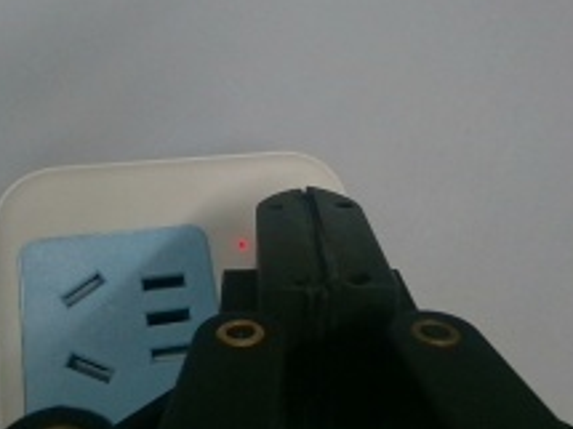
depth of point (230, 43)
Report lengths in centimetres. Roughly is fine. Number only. 16
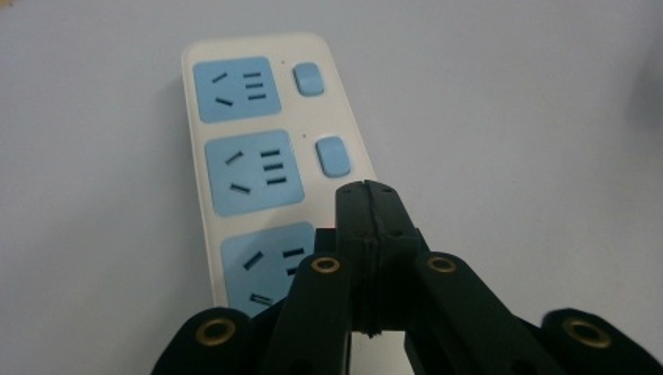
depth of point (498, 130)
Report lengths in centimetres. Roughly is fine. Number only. 20
